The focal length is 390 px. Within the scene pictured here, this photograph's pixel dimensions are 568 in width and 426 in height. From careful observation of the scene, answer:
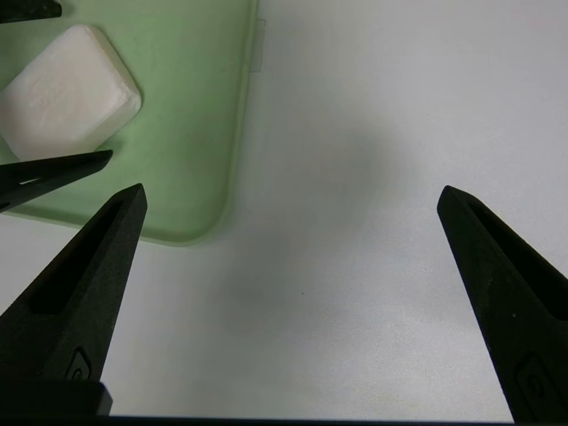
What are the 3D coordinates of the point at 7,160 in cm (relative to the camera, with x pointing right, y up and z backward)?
(-19.6, 3.8, -25.8)

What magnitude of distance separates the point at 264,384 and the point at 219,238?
95 millimetres

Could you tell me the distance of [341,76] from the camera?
0.720 ft

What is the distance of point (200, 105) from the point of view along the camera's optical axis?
0.232 m

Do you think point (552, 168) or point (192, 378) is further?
point (192, 378)

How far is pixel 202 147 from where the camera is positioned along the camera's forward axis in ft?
0.766

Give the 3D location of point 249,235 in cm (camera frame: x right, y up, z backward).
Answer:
(-2.1, -1.4, -23.3)

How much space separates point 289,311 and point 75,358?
17.0 cm

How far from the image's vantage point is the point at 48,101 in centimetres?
21.9

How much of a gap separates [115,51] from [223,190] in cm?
11.5

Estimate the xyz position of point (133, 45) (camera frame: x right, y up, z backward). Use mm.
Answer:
(-96, 106, -237)

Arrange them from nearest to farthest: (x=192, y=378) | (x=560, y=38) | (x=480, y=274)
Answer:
(x=480, y=274), (x=560, y=38), (x=192, y=378)

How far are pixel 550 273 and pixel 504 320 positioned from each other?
0.014 meters

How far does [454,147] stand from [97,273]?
192mm

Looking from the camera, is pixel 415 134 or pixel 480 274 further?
pixel 415 134

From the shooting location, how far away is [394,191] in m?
0.218

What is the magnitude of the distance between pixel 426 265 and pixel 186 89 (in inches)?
6.90

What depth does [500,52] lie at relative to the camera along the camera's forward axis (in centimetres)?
20.6

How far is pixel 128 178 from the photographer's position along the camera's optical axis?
0.242m

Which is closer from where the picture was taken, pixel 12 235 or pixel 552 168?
pixel 552 168

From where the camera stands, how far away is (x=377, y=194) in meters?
0.220

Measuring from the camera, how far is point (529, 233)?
209mm

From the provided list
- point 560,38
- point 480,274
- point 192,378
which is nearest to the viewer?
point 480,274
